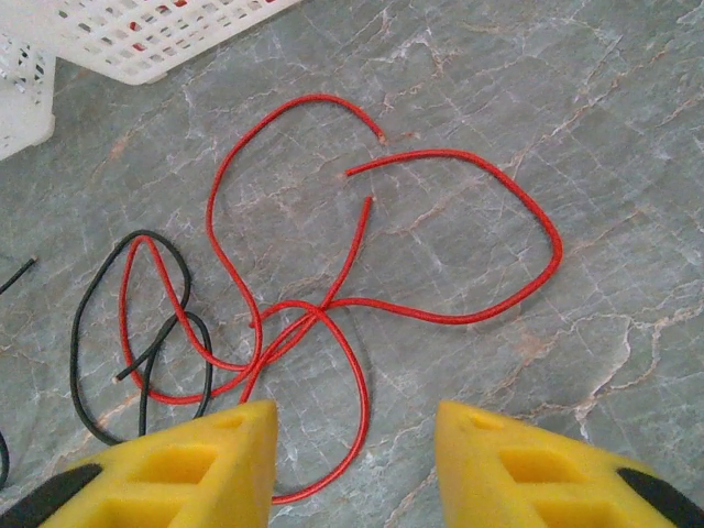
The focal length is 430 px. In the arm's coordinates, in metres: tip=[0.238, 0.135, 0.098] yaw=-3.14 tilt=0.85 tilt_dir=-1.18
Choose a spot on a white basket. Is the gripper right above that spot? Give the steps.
White basket: pixel (25, 66)
Where the gripper would land: (444, 412)
Error right in the picture ≈ -0.275 m
Error up in the picture ≈ 0.230 m
Picture right, in the arm's axes = (cos(yaw), sin(yaw)) = (cos(-3.14), sin(-3.14)) = (-1.000, -0.002)
Picture up, in the arm's axes = (-sin(yaw), cos(yaw)) = (0.002, -1.000)
Move = error right · picture right + error up · picture up = -0.275 · (-1.000, -0.002) + 0.230 · (0.002, -1.000) = (0.275, -0.229) m
New position = tip + move = (0.238, 0.135) + (0.275, -0.229) = (0.513, -0.094) m
Distance to move = √(0.275² + (-0.229)²) = 0.358 m
Lined up (within 0.02 m)? 0.358 ≥ 0.02, so no
